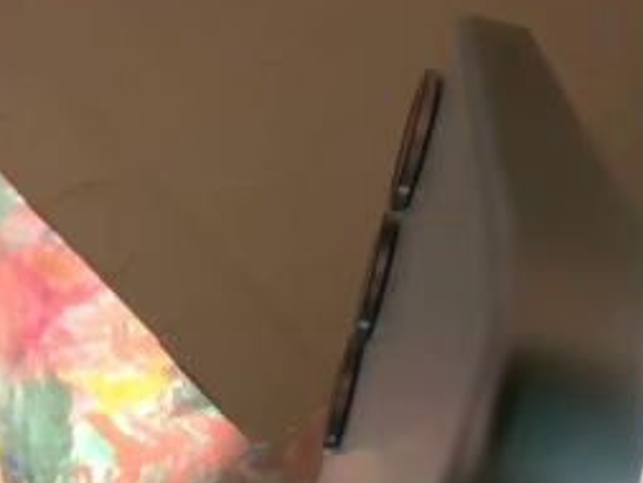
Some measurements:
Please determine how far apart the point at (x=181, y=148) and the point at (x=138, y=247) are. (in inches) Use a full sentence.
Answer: Between the point at (x=181, y=148) and the point at (x=138, y=247), the distance is 5.3 inches.
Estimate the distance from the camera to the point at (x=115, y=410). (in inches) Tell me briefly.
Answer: The depth of the point at (x=115, y=410) is 105.2 inches.
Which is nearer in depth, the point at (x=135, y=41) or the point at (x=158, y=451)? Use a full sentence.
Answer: For the point at (x=135, y=41) versus the point at (x=158, y=451), closer to the camera is the point at (x=135, y=41).
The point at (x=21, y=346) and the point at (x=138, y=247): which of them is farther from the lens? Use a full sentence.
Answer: When the point at (x=21, y=346) and the point at (x=138, y=247) are compared by camera distance, the farther is the point at (x=21, y=346).
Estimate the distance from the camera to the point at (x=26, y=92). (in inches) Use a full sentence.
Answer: The point at (x=26, y=92) has a depth from the camera of 34.9 inches.
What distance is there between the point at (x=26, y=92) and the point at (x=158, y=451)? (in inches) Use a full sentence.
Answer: distance from the point at (x=26, y=92) to the point at (x=158, y=451) is roughly 82.4 inches
